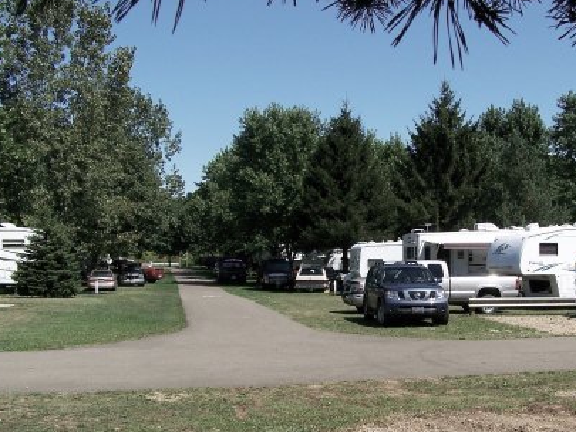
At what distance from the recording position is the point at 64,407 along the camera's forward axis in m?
9.73

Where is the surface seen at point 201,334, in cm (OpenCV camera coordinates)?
(-207, 284, 1986)

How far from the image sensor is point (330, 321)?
23.7 metres

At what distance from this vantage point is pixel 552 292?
95.6 feet

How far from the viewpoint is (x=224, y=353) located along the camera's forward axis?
52.0 feet

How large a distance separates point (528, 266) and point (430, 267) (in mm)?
4474

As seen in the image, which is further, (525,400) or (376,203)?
(376,203)

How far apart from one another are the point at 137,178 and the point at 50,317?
35.8 m

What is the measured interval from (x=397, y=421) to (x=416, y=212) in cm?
4390

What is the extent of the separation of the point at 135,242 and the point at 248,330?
3209 cm

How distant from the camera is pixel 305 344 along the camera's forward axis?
57.1ft

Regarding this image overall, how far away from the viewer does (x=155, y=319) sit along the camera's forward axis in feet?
79.8

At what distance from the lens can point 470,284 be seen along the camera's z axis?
27295mm

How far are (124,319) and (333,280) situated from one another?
24.4m

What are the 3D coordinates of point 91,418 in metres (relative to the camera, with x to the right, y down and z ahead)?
(-2.11, 2.19, 9.03)

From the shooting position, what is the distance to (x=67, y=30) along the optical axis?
136 feet

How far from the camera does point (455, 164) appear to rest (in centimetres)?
5248

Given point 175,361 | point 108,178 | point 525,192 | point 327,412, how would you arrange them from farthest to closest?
point 525,192 > point 108,178 > point 175,361 > point 327,412

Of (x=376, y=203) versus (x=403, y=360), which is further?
(x=376, y=203)

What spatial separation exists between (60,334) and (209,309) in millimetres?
12090

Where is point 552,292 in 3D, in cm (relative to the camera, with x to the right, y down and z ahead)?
(954, 275, 2914)

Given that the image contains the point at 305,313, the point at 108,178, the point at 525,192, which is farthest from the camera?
the point at 525,192

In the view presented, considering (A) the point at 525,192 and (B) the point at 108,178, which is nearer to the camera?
(B) the point at 108,178
